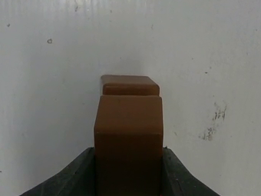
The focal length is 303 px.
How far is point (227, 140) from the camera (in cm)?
20.6
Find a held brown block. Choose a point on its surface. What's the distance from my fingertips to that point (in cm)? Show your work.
Where the fingertips would meet: at (128, 154), depth ≈ 14.9 cm
Held brown block: at (129, 145), depth ≈ 12.8 cm
Forward = object depth − fingertip depth = 12.8 − 14.9 = -2.1 cm
Right of the fingertips ≈ 0.1 cm
Down from the fingertips ≈ -0.7 cm
Straight-line distance = √(forward² + right² + down²) = √((-2.1)² + 0.1² + (-0.7)²) = 2.2 cm
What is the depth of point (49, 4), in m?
0.162
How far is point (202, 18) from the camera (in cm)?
17.9
